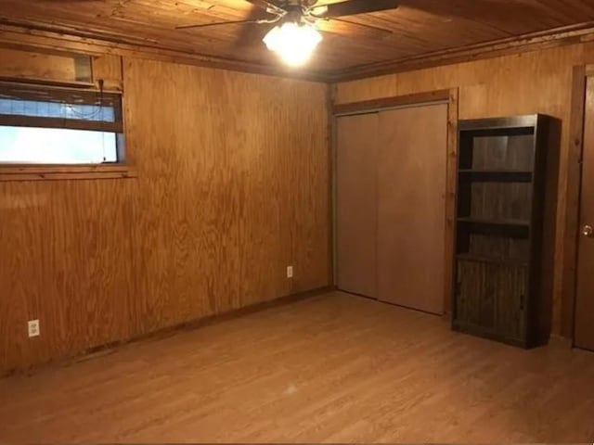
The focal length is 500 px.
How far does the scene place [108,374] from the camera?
3.35 m

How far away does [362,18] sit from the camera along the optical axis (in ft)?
10.2

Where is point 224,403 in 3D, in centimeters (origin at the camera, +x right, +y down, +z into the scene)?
(-42, 105, 289)

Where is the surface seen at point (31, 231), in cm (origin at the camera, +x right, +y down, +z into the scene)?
(-178, 6, 333)

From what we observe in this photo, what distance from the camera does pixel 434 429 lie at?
2.59 m

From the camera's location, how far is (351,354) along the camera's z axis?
3.61 meters

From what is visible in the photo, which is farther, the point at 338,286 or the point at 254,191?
the point at 338,286

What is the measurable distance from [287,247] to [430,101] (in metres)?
1.91

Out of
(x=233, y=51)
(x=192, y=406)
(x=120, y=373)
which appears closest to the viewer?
(x=192, y=406)

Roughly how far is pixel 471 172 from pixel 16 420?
11.7 feet

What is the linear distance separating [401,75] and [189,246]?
2.46 metres

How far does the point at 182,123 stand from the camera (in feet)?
13.3

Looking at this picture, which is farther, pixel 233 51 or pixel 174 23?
pixel 233 51

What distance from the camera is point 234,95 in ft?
14.4

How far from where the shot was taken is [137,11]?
9.70 ft

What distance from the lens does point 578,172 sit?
3.57 meters

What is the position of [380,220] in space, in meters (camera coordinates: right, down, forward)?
(0.82, -0.02, 4.89)

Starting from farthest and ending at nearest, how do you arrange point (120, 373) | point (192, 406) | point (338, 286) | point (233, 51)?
point (338, 286), point (233, 51), point (120, 373), point (192, 406)

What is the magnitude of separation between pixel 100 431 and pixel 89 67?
96.2 inches

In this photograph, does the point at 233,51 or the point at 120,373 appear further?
the point at 233,51

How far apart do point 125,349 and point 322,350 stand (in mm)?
1499

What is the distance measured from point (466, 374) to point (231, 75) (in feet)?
9.96

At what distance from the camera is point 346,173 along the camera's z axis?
521 cm
